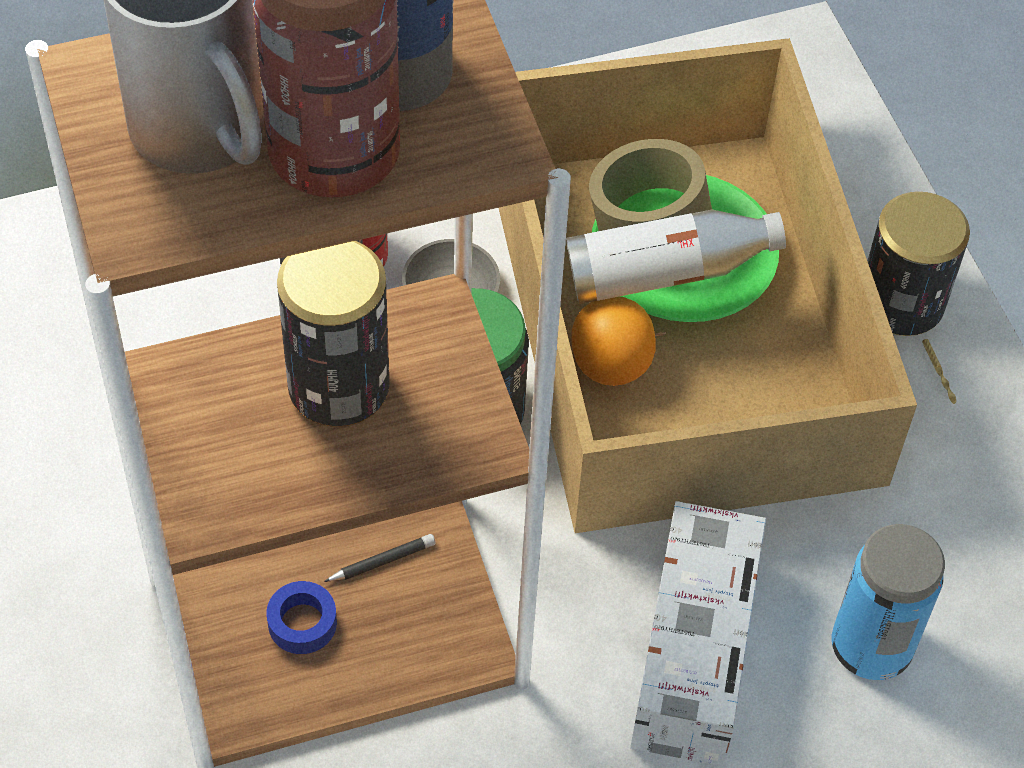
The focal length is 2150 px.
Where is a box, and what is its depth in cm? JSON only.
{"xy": [699, 634], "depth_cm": 157.7}
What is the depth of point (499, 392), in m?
1.402
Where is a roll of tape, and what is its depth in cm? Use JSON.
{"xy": [301, 597], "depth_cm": 163.4}
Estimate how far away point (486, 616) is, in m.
1.642
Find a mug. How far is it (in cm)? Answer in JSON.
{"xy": [189, 81], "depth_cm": 106.0}
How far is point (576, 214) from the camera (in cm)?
187.4
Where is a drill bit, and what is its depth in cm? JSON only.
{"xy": [938, 369], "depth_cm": 179.3}
